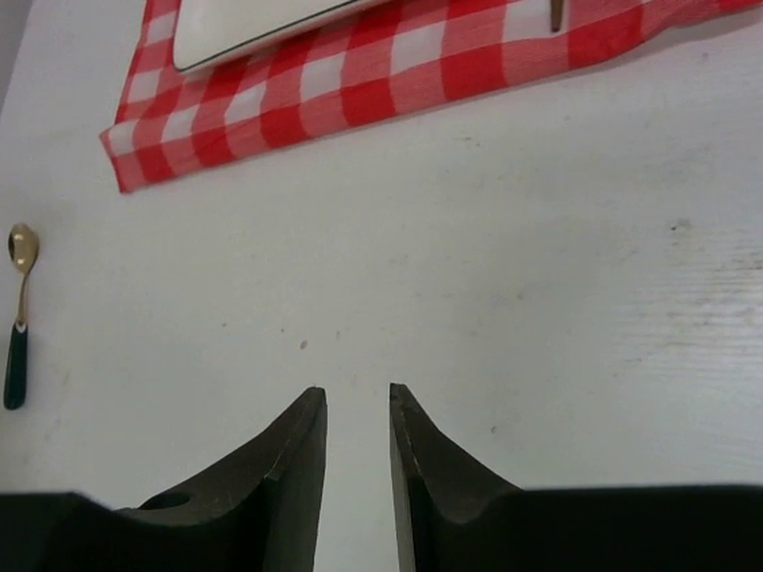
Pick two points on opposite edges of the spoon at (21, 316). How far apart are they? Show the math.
Physical size ≈ 17.5 cm
Opposite edges: (19, 407), (24, 224)
Apparent size = √((24 − 19)² + (407 − 224)²) = 183 px
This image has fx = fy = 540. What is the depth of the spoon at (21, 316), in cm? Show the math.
Distance = focal length × physical size / apparent size = 540 × 17.5 / 183 = 51.6 cm
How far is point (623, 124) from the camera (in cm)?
24.3
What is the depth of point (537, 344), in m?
0.244
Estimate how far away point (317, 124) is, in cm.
33.1
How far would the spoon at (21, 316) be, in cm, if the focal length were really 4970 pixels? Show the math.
Distance = focal length × physical size / apparent size = 4970 × 17.5 / 183 = 475.3 cm
